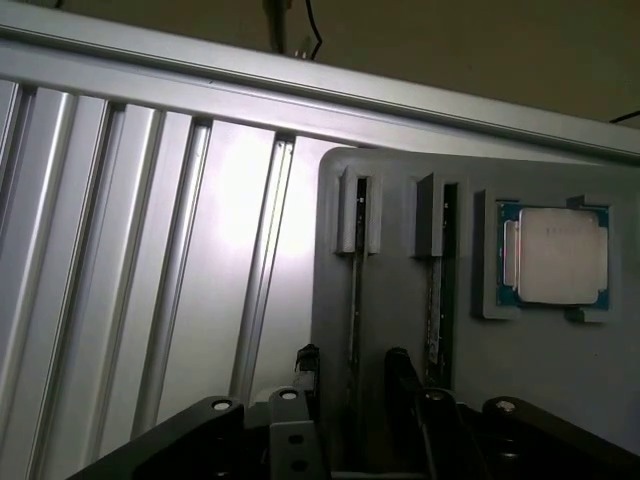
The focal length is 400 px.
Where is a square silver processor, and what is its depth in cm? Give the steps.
Pixel: (556, 249)
Endpoints: (555, 208), (555, 304)
Size in pixels = 304 - 208 = 96 px
True size ~ 4.4 cm
Distance = focal length * true size / size in pixels = 400 * 4.4 / 96 = 18.3 cm
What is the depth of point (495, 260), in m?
0.178
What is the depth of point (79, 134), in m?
0.183
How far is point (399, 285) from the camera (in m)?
0.183
